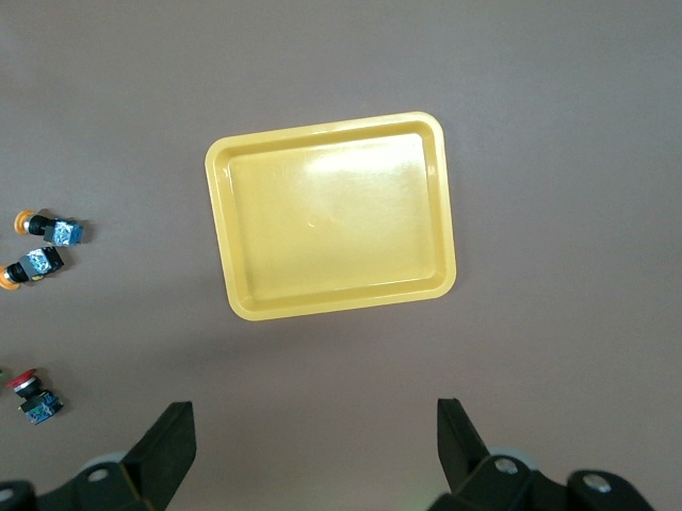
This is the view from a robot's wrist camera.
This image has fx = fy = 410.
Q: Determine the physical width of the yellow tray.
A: 33.3 cm
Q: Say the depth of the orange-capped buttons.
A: 59.5 cm
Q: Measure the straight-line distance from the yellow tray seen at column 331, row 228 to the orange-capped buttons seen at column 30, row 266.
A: 44.3 cm
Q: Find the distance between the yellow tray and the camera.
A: 61.2 cm
